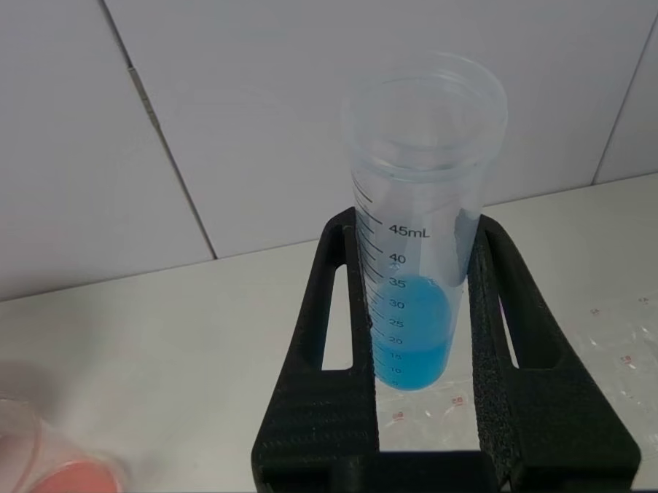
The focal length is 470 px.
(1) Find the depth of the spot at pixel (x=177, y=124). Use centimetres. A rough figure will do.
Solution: 36 centimetres
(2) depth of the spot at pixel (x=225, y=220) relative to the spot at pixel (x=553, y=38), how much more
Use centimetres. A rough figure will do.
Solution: 9 centimetres
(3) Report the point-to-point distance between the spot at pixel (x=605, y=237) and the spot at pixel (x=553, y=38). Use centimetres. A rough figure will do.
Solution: 20 centimetres
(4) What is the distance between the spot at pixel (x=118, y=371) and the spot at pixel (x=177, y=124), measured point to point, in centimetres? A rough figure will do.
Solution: 21 centimetres
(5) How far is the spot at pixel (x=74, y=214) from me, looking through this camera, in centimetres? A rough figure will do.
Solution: 41 centimetres
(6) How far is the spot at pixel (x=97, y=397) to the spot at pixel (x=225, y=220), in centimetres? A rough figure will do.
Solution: 17 centimetres
